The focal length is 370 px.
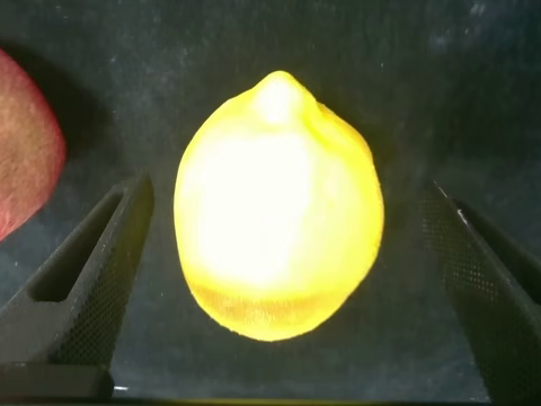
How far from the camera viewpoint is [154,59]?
121mm

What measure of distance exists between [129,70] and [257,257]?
84mm

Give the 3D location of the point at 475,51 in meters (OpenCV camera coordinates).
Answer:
(0.065, -0.048, 0.118)

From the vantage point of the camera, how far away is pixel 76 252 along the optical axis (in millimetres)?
88

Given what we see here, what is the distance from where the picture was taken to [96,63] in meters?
0.123

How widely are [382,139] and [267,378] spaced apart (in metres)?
0.143

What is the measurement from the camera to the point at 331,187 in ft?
0.274

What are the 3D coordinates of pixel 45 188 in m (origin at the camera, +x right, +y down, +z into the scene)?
(-0.073, -0.005, 0.117)

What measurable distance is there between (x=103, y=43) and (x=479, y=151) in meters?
0.136

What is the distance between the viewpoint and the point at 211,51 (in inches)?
4.72

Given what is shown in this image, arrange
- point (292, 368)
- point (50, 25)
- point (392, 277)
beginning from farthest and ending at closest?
point (292, 368)
point (392, 277)
point (50, 25)

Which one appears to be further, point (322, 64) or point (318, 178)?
point (322, 64)

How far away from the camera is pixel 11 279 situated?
0.170 meters

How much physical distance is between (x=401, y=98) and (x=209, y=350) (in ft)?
0.495

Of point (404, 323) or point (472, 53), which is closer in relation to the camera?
point (472, 53)

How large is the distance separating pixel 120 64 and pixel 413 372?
199 millimetres

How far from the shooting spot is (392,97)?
126mm

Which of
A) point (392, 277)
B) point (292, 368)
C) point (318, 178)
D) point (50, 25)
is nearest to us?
point (318, 178)

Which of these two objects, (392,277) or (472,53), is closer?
(472,53)

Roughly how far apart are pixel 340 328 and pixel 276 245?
0.115 meters

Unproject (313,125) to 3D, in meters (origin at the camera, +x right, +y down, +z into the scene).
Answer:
(0.010, -0.018, 0.087)

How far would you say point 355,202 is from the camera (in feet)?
0.284

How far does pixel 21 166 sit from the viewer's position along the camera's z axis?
4.10 inches
